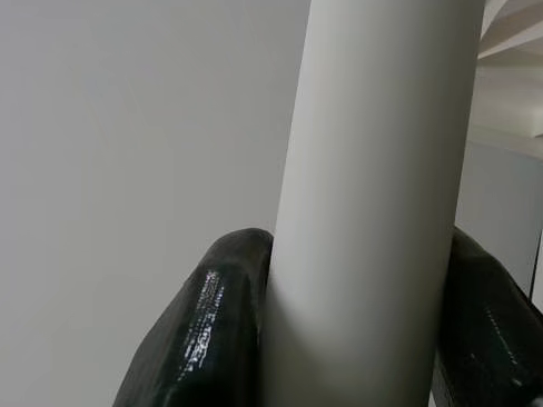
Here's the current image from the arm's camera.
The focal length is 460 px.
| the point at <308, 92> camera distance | 77 mm. |
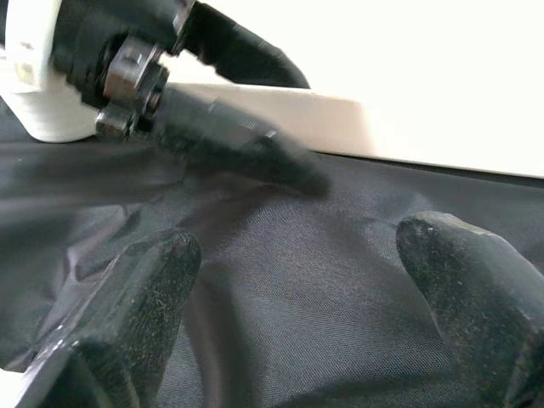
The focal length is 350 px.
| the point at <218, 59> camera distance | 176 mm. |
